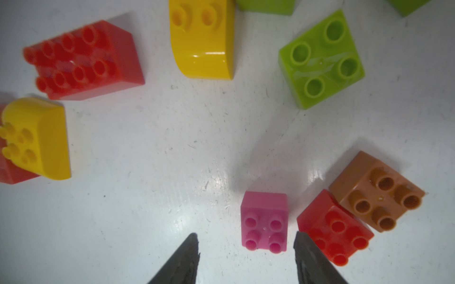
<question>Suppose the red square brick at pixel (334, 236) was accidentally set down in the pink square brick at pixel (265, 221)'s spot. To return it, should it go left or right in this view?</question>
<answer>Right</answer>
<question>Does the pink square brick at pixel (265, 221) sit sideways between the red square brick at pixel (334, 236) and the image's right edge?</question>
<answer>No</answer>
